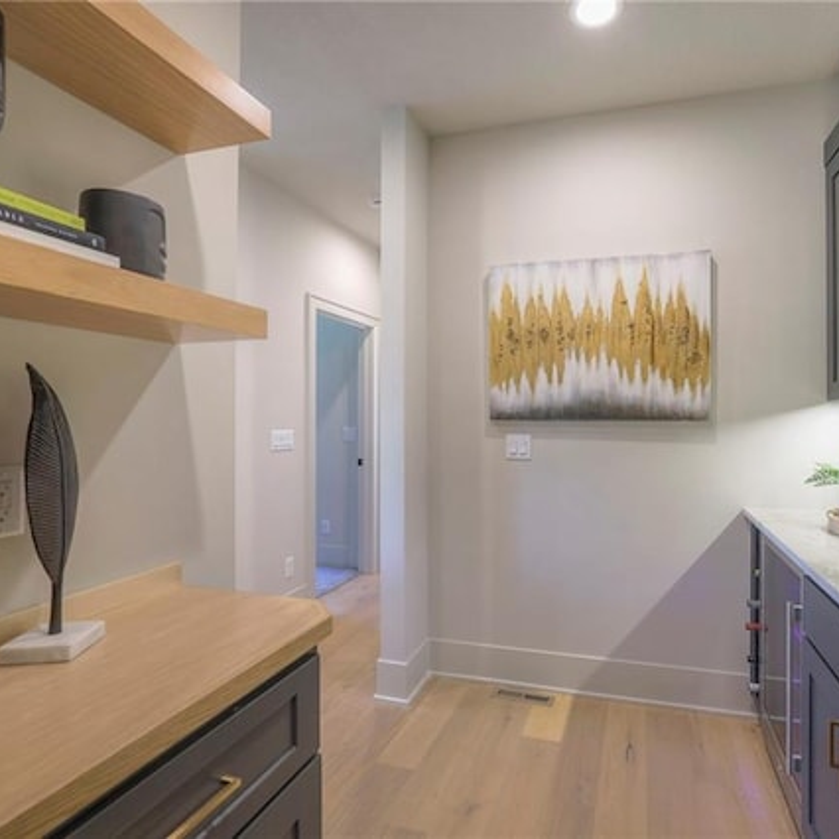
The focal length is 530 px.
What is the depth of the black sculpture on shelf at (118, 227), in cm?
93.6
